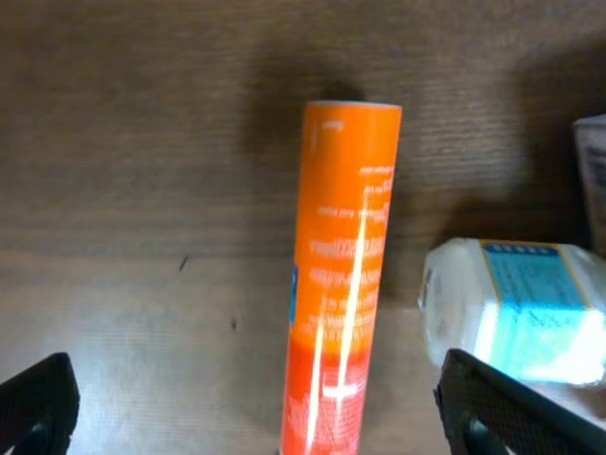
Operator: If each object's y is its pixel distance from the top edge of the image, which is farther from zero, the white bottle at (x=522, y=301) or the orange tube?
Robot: the white bottle
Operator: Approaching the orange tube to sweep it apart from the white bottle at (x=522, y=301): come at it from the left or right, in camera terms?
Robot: right
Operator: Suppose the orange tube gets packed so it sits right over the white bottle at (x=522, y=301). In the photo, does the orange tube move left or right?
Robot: right
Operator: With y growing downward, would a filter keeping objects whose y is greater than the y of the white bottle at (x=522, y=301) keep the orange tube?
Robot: no
